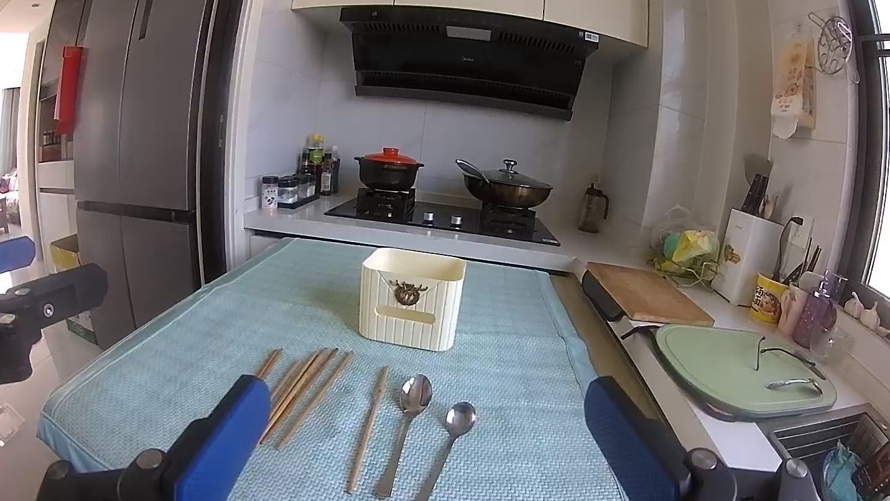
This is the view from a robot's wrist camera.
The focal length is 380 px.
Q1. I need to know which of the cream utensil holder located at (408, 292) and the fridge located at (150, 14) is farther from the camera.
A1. The fridge is further.

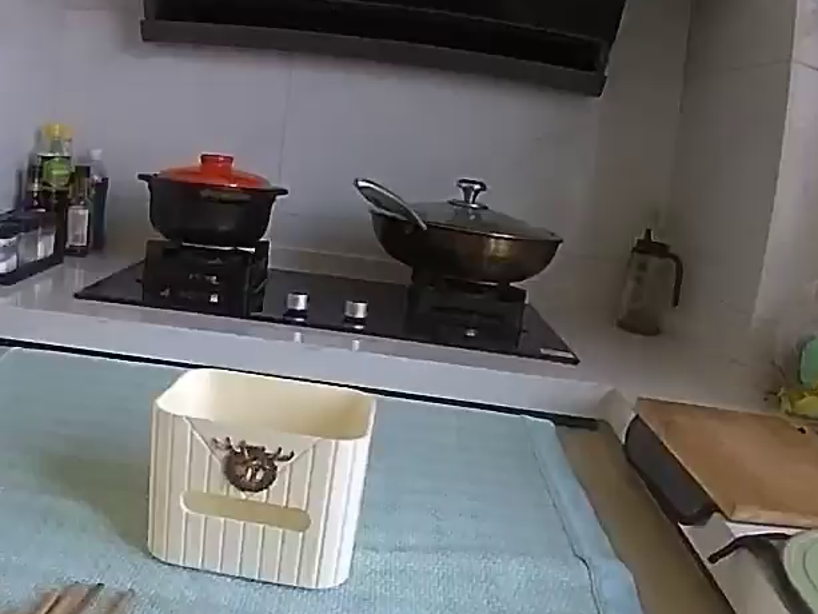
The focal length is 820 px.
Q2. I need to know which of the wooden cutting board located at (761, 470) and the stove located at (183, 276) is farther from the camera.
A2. The stove is further.

